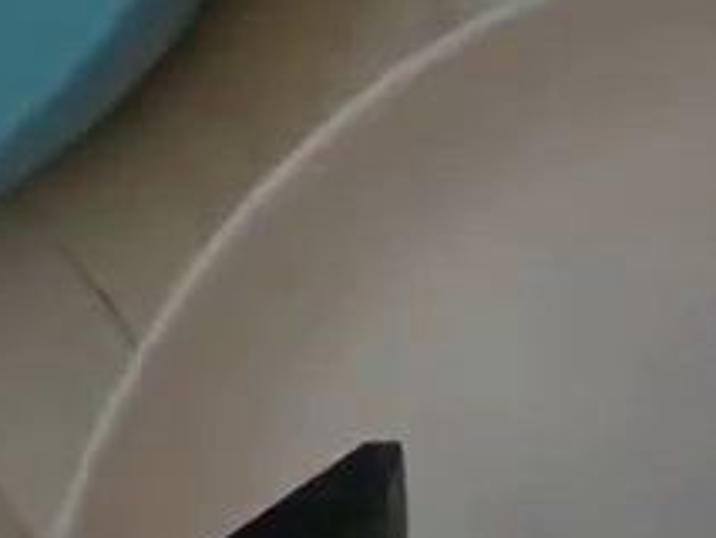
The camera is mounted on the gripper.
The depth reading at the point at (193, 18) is 15.8 cm.
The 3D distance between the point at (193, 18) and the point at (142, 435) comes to 5.9 cm.
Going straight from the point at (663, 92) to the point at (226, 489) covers 7.4 cm.
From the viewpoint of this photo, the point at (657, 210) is 12.5 cm away.
